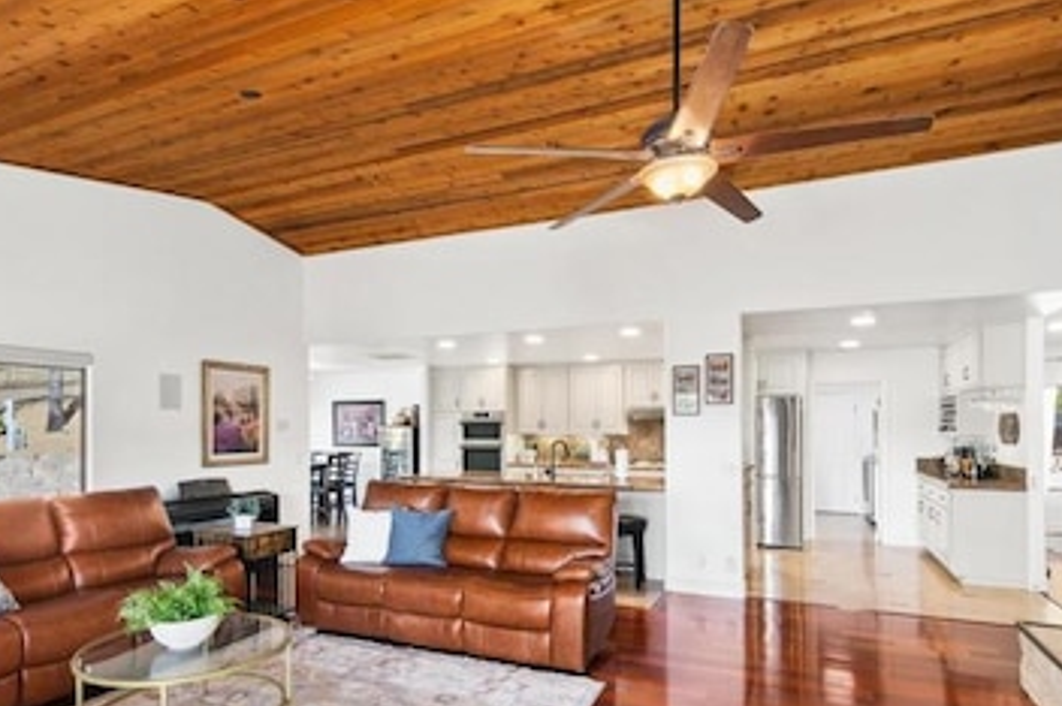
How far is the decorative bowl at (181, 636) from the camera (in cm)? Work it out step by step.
Endpoints: (148, 630), (223, 618)
True size ≈ 29.8 cm
Size in the image = √((223 − 148)² + (630 − 618)²) = 76 px
Focal length ≈ 710 px
Distance = focal length × true size / size in the image = 710 × 29.8 / 76 = 278.4 cm
